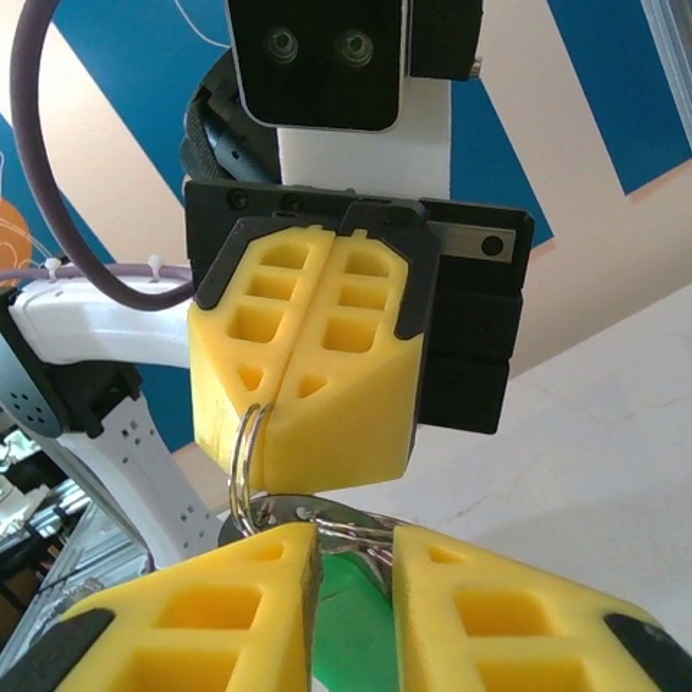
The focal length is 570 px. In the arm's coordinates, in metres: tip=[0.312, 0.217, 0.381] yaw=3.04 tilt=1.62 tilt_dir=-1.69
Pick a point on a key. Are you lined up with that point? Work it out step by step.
Key: at (352, 613)
Spot straight below the gripper: (368, 564)
Gap right in the picture ≈ -0.009 m
Gap up in the picture ≈ 0.000 m
Picture right, in the arm's axes = (cos(yaw), sin(yaw)) = (cos(3.04), sin(3.04)) = (-0.995, 0.101)
Picture up, in the arm's axes = (-sin(yaw), cos(yaw)) = (-0.101, -0.995)
Move = gap right × picture right + gap up × picture up = -0.009 × (-0.995, 0.101) + 0.000 × (-0.101, -0.995) = (0.009, -0.001) m
Goal = tip + move = (0.312, 0.217) + (0.009, -0.001) = (0.321, 0.216) m
Distance to move = √(0.009² + (-0.001)²) = 0.009 m
Lined up (within 0.02 m)? 0.009 < 0.02, so yes
